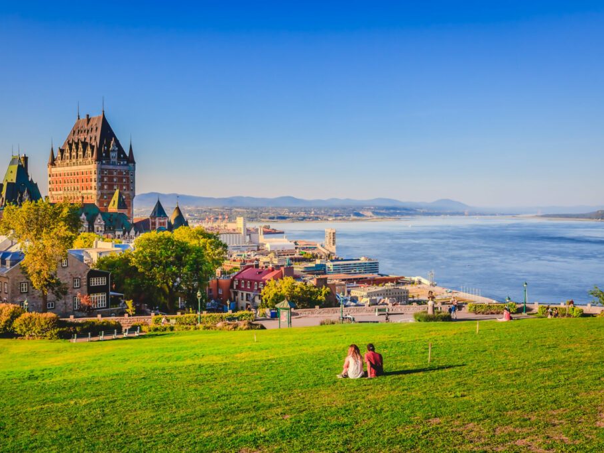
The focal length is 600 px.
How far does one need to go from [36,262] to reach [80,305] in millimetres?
5908

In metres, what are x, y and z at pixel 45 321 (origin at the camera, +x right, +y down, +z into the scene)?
(-13.82, 5.11, 32.14)

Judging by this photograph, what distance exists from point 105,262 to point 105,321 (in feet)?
65.0

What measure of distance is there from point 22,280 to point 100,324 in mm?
15865

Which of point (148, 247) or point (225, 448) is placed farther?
point (148, 247)

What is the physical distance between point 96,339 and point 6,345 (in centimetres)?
444

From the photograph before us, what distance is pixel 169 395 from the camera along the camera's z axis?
54.6ft

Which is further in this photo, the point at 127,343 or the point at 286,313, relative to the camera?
the point at 286,313

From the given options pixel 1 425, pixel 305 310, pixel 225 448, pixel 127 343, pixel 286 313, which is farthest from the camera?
pixel 305 310

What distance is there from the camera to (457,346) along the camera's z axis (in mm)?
21099

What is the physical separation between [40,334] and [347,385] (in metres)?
21.7

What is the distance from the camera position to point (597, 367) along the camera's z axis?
55.6ft

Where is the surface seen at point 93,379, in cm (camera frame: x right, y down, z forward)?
(-675, 497, 1937)

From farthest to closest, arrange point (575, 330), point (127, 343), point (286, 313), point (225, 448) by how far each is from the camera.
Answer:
1. point (286, 313)
2. point (127, 343)
3. point (575, 330)
4. point (225, 448)

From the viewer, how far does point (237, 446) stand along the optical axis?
40.9 ft

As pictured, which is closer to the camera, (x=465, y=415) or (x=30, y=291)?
(x=465, y=415)

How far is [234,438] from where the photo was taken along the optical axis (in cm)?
1289

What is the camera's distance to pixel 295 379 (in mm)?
17452

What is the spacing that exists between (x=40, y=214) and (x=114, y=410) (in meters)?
47.7

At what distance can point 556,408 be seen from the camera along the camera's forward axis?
45.0ft

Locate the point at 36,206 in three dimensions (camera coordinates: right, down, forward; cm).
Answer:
(-2610, -195, 5871)

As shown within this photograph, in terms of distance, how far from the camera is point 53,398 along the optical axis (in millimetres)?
17284

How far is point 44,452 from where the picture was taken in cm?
1287
